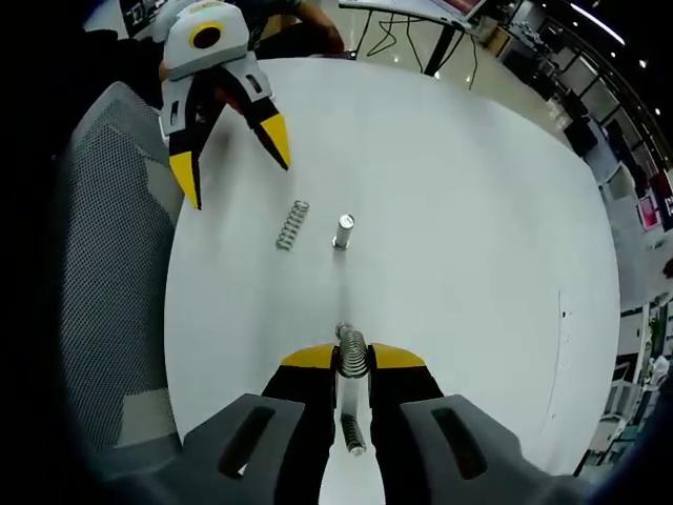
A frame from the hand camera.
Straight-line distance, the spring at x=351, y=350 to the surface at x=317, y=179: 19.1cm.
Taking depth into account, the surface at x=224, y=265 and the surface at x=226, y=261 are 0.5cm apart.
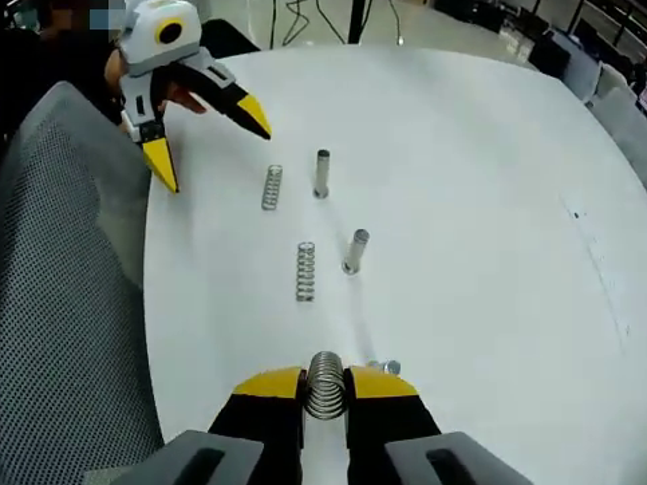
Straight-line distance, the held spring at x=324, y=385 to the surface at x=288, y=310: 13.3cm.
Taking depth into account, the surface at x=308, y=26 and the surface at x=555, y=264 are 239.8cm apart.
